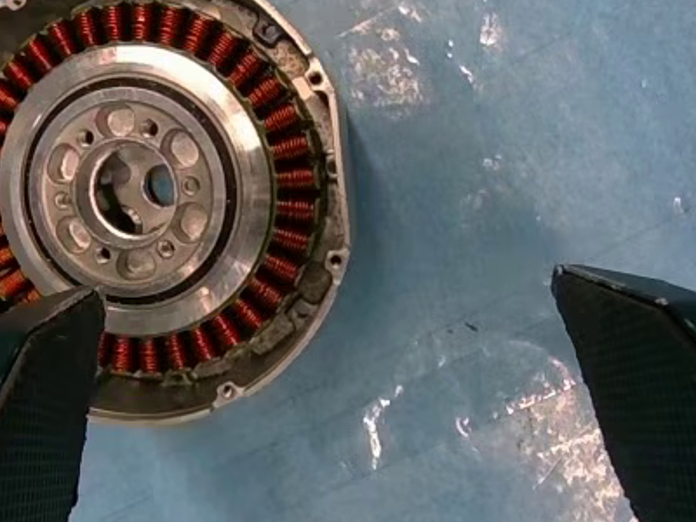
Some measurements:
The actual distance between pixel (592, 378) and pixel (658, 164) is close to 73mm.
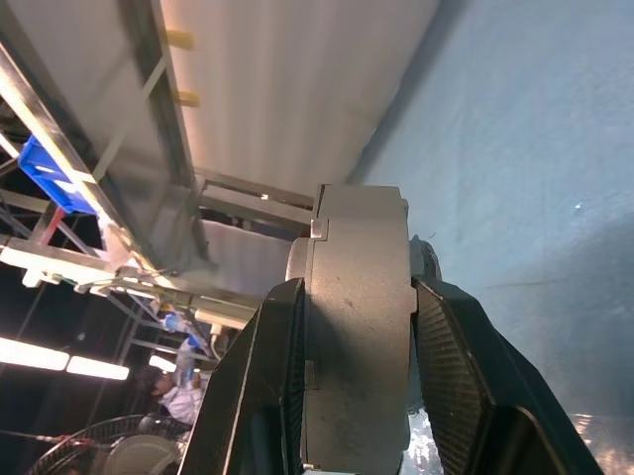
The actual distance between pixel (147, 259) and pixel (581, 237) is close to 783mm.
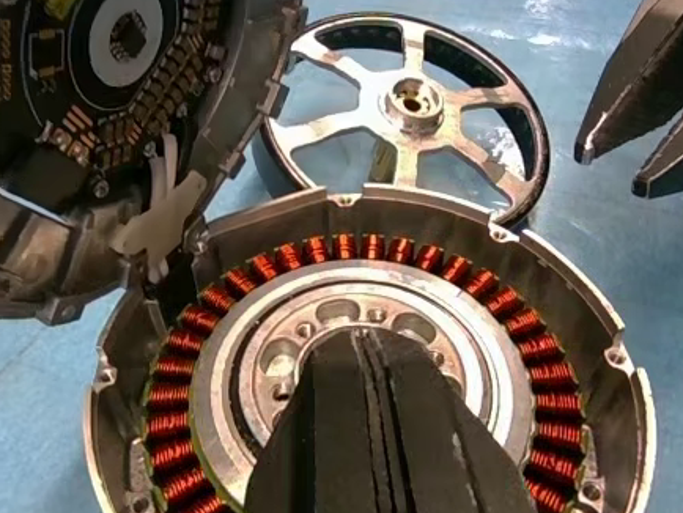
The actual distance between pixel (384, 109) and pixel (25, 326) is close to 108mm.
